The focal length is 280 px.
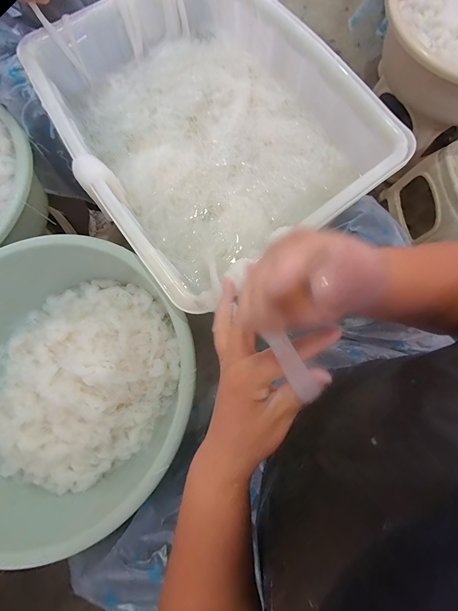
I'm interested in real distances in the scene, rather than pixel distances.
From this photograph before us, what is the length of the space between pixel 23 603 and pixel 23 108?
3.731ft

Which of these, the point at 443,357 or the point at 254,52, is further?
the point at 254,52

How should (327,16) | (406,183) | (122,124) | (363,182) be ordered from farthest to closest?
(327,16)
(406,183)
(122,124)
(363,182)

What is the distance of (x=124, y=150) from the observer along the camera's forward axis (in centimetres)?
60.5

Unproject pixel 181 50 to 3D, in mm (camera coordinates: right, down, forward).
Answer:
(-120, -639, 640)

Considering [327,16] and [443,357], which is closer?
[443,357]

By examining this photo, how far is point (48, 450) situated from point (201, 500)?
0.397m

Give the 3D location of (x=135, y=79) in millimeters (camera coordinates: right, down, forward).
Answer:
(-228, -550, 632)

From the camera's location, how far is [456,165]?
0.647 metres

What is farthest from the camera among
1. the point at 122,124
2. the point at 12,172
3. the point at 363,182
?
the point at 122,124

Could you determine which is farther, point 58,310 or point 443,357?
point 58,310

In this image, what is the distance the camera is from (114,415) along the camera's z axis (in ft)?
1.734

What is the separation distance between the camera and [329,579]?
169 mm

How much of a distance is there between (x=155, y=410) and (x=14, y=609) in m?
0.688

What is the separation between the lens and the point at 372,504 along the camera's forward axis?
18.5 centimetres

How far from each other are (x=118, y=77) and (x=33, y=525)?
2.977ft

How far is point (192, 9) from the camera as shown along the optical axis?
2.005 ft

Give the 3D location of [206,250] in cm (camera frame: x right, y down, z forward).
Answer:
(-4.5, -11.7, 56.0)

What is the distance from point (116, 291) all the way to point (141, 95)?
468mm

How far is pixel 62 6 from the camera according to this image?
546 millimetres

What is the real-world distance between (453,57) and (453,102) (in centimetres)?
9.9

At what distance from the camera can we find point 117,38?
58.9 centimetres

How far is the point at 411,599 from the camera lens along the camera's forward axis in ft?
0.505
